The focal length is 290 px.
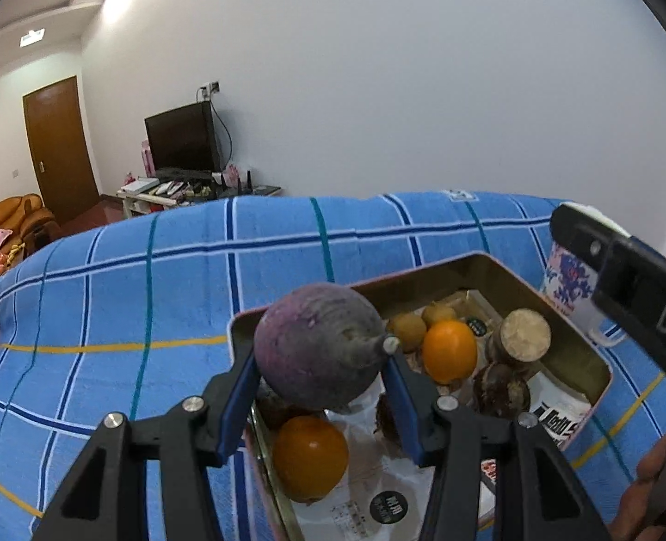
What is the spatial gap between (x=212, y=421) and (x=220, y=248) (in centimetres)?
17.9

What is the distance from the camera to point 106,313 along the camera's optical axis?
190 mm

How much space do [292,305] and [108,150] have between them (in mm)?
3791

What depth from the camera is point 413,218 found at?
24.5cm

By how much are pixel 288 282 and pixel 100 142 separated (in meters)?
4.007

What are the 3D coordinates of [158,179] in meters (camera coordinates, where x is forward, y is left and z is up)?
(1.761, 1.299, 0.700)

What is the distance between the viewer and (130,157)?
2170 millimetres

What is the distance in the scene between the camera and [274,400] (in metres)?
0.123

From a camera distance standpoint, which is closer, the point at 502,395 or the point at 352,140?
the point at 502,395

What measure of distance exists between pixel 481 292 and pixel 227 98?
1668 millimetres

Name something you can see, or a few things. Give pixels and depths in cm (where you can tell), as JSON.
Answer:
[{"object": "mug", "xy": [569, 281]}, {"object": "blue plaid tablecloth", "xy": [144, 295], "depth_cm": 20.2}, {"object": "metal tin", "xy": [574, 355]}]

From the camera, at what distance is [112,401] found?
140mm

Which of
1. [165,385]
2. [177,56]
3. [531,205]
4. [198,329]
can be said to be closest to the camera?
[165,385]

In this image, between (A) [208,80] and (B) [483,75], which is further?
(A) [208,80]

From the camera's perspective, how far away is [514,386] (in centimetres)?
12.6

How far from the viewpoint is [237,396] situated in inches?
3.14

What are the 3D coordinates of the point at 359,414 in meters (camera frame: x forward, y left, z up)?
(0.149, -0.016, -0.083)

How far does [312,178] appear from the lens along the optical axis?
4.486ft
